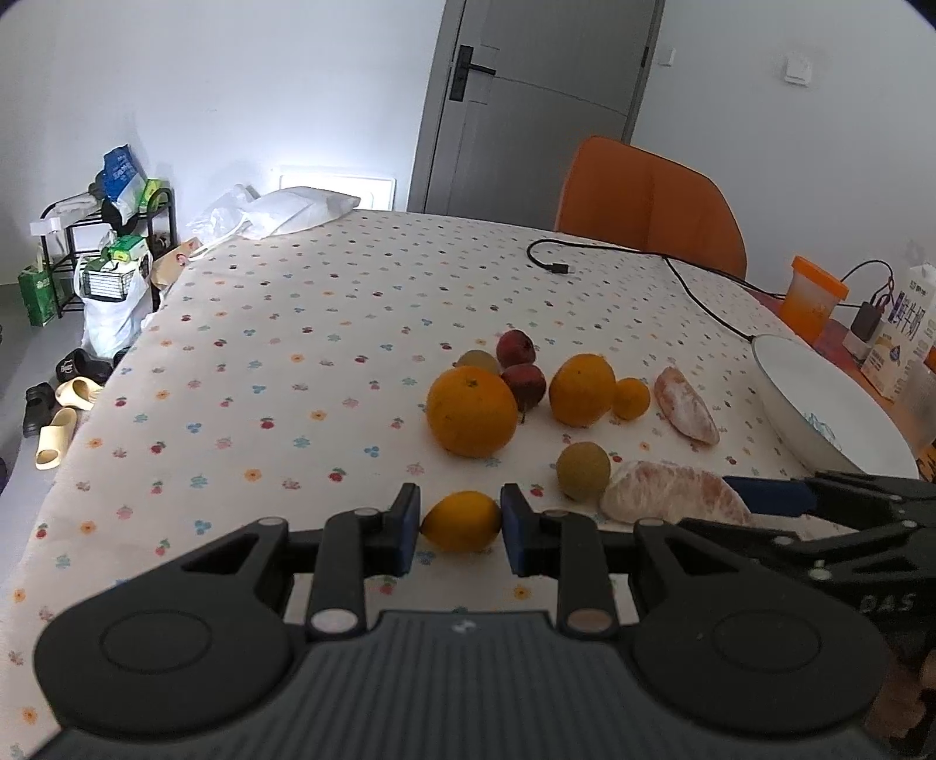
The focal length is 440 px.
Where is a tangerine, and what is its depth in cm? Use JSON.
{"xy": [630, 399], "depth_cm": 24.1}
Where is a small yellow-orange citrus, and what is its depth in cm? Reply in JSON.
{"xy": [461, 521], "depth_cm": 14.2}
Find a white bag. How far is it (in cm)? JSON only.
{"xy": [292, 211], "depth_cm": 37.5}
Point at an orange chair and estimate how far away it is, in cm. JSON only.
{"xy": [650, 198], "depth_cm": 77.6}
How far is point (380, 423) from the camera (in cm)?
20.8
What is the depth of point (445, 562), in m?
0.155
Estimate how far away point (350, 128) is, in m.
1.393
